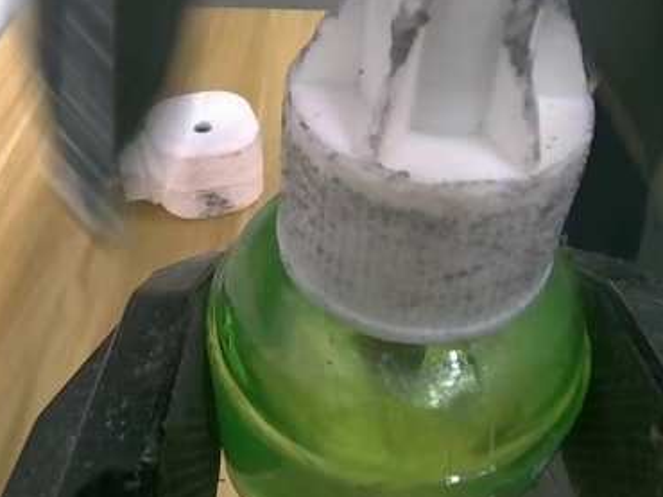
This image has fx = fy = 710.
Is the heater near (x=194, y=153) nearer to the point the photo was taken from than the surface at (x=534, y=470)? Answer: No
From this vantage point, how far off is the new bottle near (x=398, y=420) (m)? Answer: About 0.06 m
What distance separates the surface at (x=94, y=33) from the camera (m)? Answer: About 0.07 m
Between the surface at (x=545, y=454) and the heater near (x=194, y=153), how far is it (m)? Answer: About 0.28 m
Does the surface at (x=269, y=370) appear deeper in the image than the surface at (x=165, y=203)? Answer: No
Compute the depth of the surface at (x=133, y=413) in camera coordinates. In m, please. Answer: About 0.06 m
